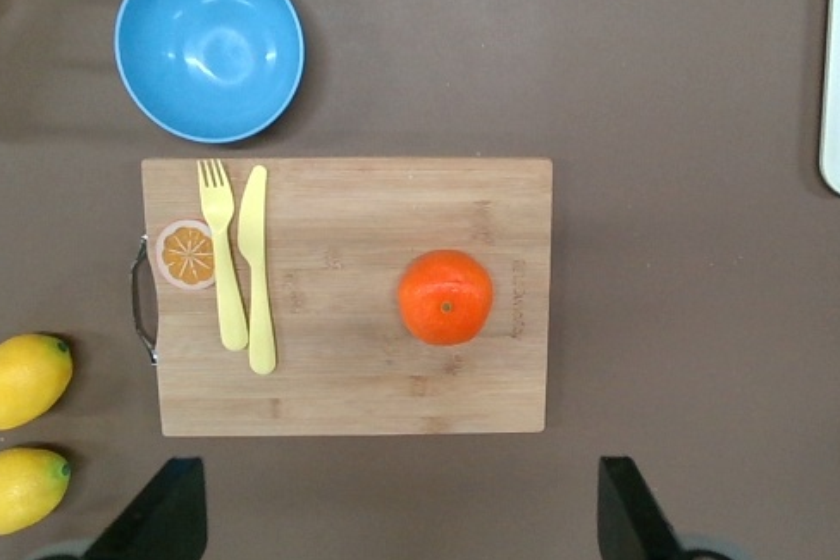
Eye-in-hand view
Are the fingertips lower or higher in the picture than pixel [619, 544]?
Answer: Higher
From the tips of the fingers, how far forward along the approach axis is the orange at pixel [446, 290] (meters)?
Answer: 0.33 meters
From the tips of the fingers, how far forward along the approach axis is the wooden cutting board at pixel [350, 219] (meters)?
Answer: 0.38 meters
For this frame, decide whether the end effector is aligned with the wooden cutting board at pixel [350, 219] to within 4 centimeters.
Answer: No
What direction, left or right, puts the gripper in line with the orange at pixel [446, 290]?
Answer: Right
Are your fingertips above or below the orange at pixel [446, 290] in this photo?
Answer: Below
